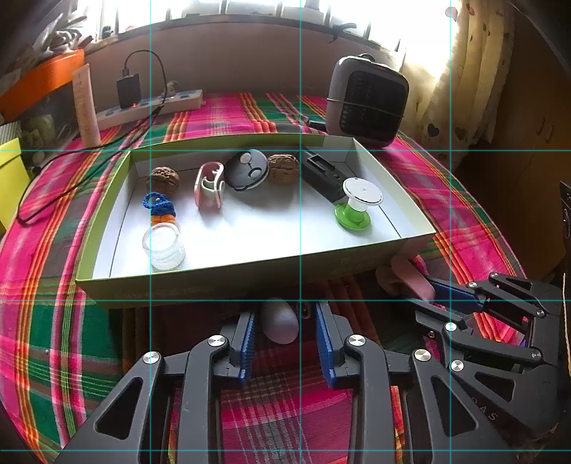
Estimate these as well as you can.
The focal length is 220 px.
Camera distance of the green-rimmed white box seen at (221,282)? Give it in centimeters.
10.8 centimetres
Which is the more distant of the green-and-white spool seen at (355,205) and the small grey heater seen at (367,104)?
the small grey heater
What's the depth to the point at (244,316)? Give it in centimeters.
9.6 centimetres
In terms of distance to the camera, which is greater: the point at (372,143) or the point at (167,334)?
the point at (372,143)
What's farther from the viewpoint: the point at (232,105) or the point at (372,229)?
the point at (232,105)
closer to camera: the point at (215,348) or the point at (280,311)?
the point at (215,348)
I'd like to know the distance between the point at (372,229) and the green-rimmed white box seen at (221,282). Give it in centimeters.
13.5 centimetres
